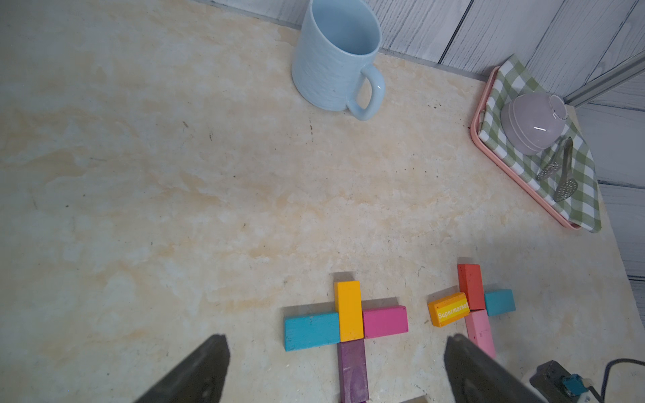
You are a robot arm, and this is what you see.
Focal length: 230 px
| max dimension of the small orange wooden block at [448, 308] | 5.6 cm |
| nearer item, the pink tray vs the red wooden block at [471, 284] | The red wooden block |
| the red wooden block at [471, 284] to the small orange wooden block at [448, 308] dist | 5.5 cm |
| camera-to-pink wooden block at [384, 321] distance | 26.8 cm |
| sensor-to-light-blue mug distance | 28.6 cm |
